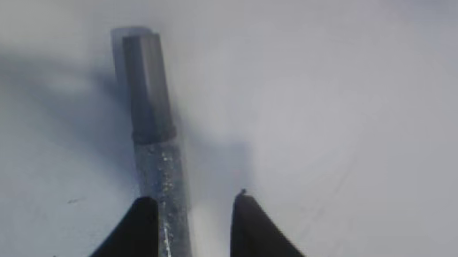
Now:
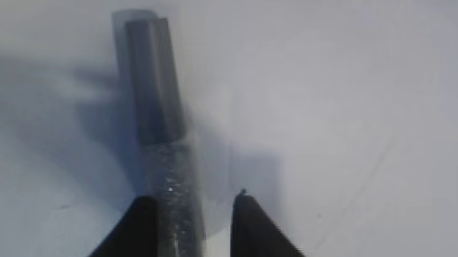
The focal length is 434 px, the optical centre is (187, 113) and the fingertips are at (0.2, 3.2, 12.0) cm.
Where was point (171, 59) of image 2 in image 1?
[163, 68]
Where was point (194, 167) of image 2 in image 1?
[182, 163]
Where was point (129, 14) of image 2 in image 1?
[127, 30]
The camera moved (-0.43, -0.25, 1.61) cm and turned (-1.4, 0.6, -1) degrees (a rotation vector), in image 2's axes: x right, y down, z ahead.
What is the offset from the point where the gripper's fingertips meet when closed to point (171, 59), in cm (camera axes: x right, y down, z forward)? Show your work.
Same point in image 1: (163, 68)
Lens distortion: small, but there's too little parallax to triangulate reliably
Depth ≈ 12.0 cm
Right of the camera = (x − centre x) × depth ÷ focal length = (171 − 187) × 12.0 ÷ 434 = -0.4 cm
Down from the camera = (y − centre y) × depth ÷ focal length = (59 − 113) × 12.0 ÷ 434 = -1.5 cm
From the fingertips = (right, down, depth) − fingertips = (-0.4, -1.5, 12.0) − (0.2, 3.2, 12.0) = (-0.6, -4.7, 0.0) cm
Would the fingertips close on that exact spot? no
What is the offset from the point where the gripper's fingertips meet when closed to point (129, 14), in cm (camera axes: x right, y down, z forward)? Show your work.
Same point in image 1: (127, 30)
Lens distortion: small
Corrected for the turn = (127, 30) rotated by (1.4, -0.6, 1) degrees = (124, 18)
Disparity in x = 124 − 129 = -5 px, too small to triangulate
Depth ≈ 11.8 cm
Right of the camera = (x − centre x) × depth ÷ focal length = (129 − 187) × 11.8 ÷ 434 = -1.6 cm
Down from the camera = (y − centre y) × depth ÷ focal length = (14 − 113) × 11.8 ÷ 434 = -2.7 cm
From the fingertips = (right, down, depth) − fingertips = (-1.6, -2.7, 11.8) − (0.2, 3.2, 12.0) = (-1.8, -5.9, -0.2) cm
Would the fingertips close on that exact spot? no
